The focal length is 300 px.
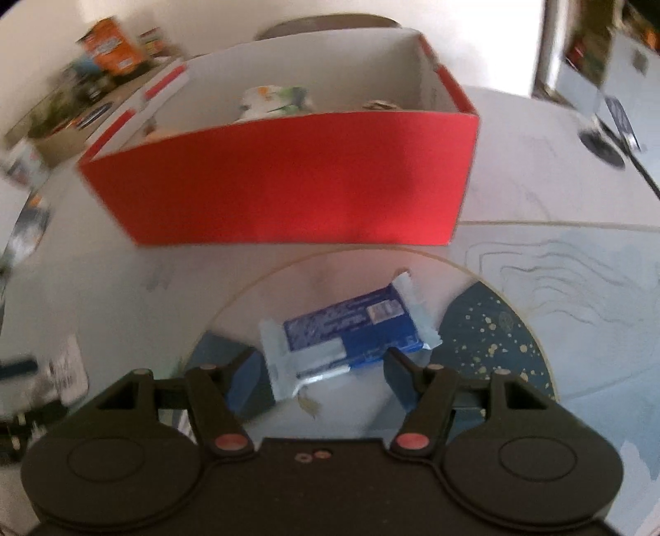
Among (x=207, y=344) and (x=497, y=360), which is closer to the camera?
(x=497, y=360)

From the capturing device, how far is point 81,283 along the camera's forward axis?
248 mm

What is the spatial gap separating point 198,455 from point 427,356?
0.150 meters

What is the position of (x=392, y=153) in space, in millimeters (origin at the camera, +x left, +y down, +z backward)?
(-36, -67, -147)

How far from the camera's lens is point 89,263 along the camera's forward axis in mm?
262

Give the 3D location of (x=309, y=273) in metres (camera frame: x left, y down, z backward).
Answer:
(0.010, -0.006, -0.214)

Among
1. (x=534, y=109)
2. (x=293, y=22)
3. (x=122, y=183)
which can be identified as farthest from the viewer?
(x=293, y=22)

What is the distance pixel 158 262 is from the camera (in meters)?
0.242

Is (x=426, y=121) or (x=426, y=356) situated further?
(x=426, y=356)

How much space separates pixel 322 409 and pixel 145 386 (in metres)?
0.112

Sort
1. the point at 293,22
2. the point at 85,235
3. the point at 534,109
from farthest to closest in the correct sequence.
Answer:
the point at 293,22 > the point at 534,109 > the point at 85,235

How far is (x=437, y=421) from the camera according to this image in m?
0.062

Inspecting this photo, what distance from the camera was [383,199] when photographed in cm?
17.8

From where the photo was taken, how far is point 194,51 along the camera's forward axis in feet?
2.586

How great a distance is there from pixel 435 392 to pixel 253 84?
36.1 cm

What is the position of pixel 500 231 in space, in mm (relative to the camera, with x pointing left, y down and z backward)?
(-140, -40, -212)

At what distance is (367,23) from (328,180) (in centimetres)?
91.2

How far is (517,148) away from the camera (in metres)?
0.268

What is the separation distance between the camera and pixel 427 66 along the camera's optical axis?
20.3 cm

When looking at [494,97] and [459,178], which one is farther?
[494,97]

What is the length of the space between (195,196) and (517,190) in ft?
0.892

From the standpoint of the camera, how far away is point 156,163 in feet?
0.535

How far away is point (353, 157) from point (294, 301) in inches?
3.93
